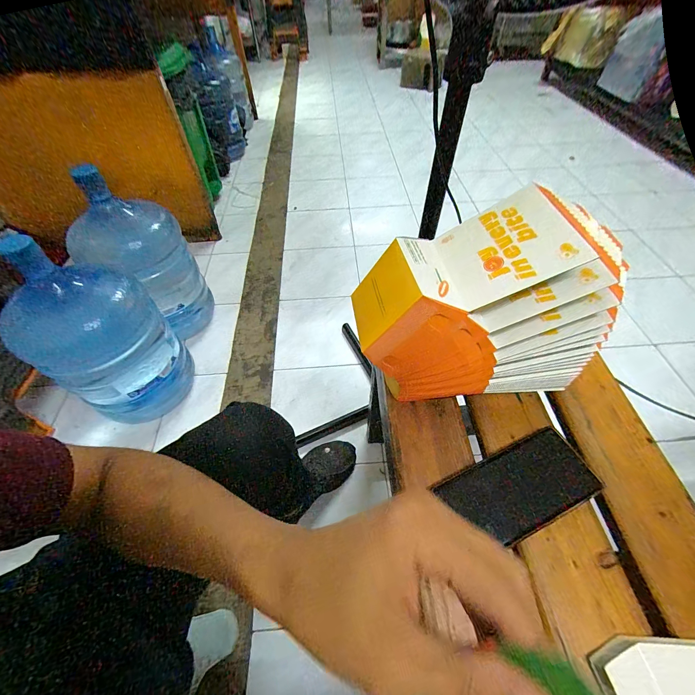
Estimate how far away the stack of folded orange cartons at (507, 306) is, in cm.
34.6
